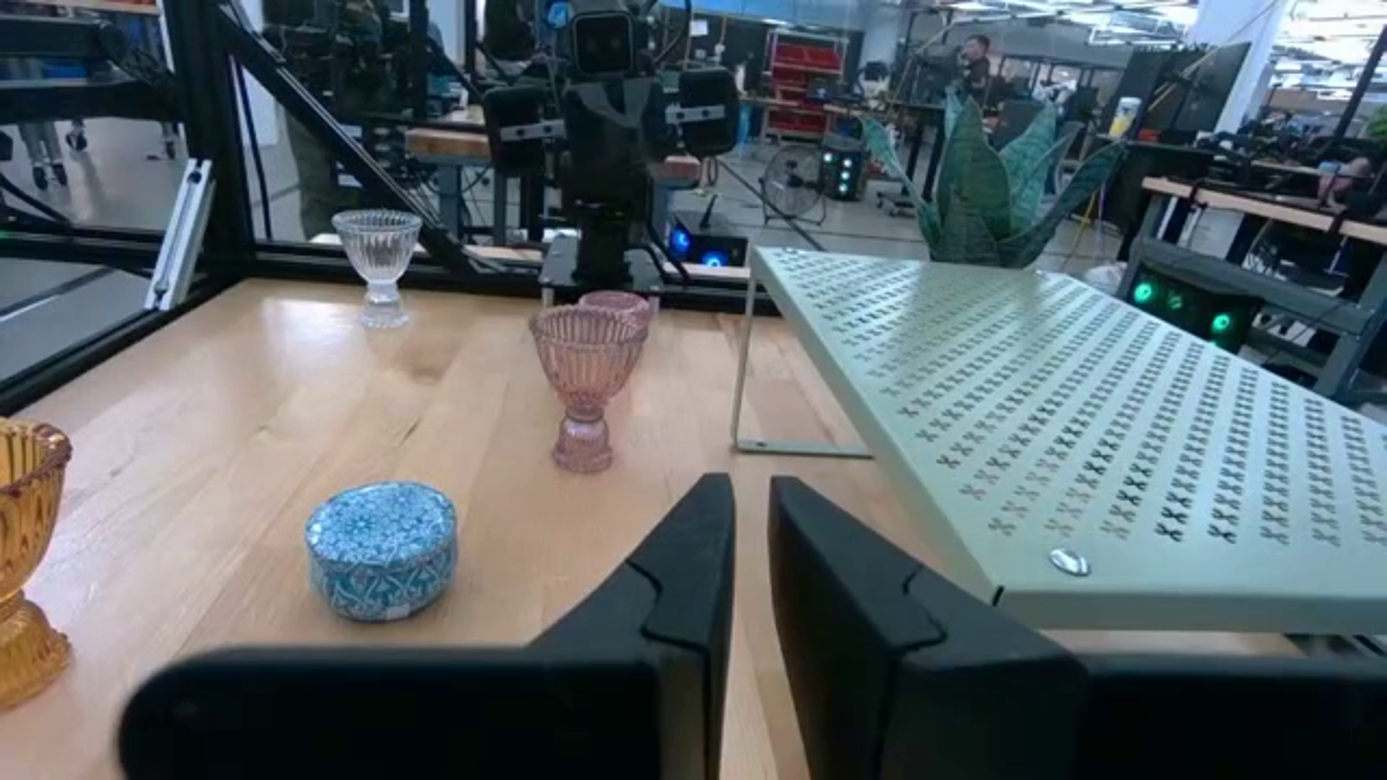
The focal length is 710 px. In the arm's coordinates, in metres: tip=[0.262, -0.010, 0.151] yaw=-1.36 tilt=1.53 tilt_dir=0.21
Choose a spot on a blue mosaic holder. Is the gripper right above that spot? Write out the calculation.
Blue mosaic holder: pixel (382, 529)
Where the gripper would land: below the picture
Offset right in the picture ≈ -0.129 m
Offset up in the picture ≈ 0.150 m
Picture right, in the arm's axes = (cos(yaw), sin(yaw)) = (cos(-1.36), sin(-1.36)) = (0.209, -0.978)
Picture up, in the arm's axes = (-sin(yaw), cos(yaw)) = (0.978, 0.209)
Move = offset right * picture right + offset up * picture up = -0.129 * (0.209, -0.978) + 0.150 * (0.978, 0.209) = (0.120, 0.158) m
New position = tip + move = (0.262, -0.010) + (0.120, 0.158) = (0.382, 0.148) m
Length of the move = sqrt(0.120^2 + 0.158^2) = 0.198 m
Lined up (within 0.02 m)? 0.198 >= 0.02, so no
